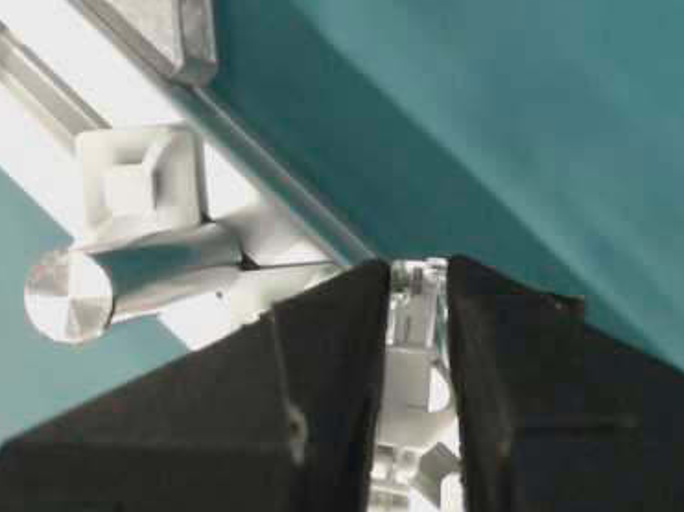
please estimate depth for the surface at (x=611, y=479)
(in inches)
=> The camera is 3.1 inches from the surface at (x=611, y=479).
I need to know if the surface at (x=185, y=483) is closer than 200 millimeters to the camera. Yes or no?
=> yes
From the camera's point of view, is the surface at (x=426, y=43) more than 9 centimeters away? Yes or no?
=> yes
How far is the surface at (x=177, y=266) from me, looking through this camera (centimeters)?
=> I'd estimate 16.7 centimeters.
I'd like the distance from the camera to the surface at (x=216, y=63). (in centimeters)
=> The depth is 22.0 centimeters.
